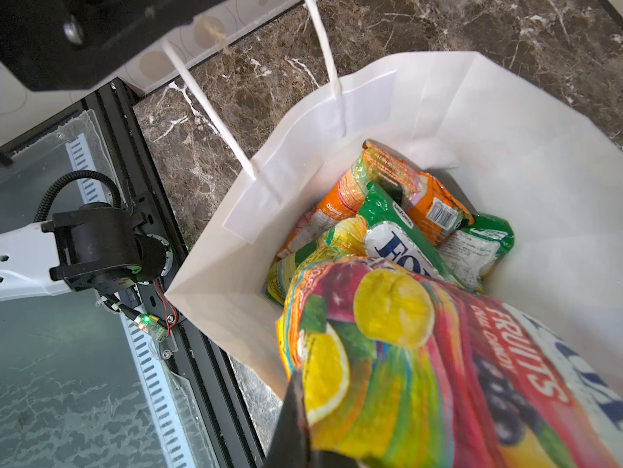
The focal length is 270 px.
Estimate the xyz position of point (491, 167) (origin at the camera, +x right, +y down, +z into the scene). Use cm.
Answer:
(13.5, -4.6, 20.4)

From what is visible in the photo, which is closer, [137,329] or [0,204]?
[137,329]

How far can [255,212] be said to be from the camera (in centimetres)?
16.4

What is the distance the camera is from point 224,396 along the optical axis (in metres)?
0.39

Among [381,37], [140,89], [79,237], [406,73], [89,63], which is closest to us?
[89,63]

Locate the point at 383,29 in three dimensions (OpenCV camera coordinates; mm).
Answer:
(115, -306, 429)

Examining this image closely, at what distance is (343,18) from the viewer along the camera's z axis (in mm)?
440

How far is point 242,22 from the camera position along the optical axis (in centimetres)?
49.7

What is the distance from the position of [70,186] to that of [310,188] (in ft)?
1.56

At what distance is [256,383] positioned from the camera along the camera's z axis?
0.39m

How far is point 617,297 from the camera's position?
13.8cm

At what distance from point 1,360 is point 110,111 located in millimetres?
413

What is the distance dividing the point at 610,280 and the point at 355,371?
0.516ft

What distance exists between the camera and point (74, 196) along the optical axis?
0.46 metres

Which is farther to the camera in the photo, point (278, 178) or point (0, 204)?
point (0, 204)

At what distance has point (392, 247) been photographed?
200 millimetres

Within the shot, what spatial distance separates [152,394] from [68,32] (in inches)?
17.57
